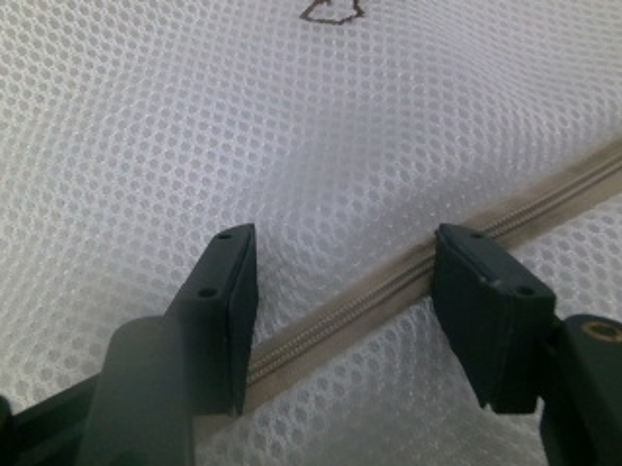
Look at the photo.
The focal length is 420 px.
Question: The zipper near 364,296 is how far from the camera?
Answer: roughly 9.8 cm

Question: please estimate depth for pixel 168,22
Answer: roughly 14.9 cm

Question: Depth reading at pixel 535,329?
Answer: roughly 6.9 cm

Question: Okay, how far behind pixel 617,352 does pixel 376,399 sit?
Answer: roughly 3.1 cm

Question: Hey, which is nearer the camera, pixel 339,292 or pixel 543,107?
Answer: pixel 339,292

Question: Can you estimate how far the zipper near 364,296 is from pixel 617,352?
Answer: roughly 4.9 cm

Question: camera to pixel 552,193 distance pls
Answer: roughly 10.8 cm

